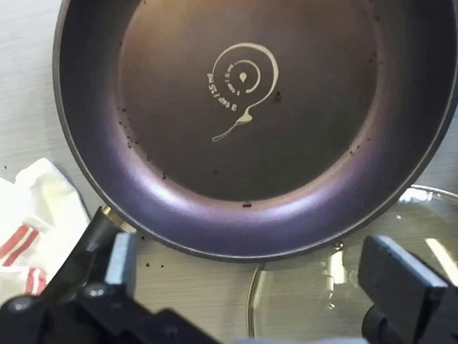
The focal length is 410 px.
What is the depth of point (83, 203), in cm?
44.6
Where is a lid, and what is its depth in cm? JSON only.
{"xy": [309, 302], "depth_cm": 40.4}
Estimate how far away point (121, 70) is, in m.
0.397
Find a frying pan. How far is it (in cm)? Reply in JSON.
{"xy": [257, 111], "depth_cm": 37.7}
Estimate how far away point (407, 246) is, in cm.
37.2
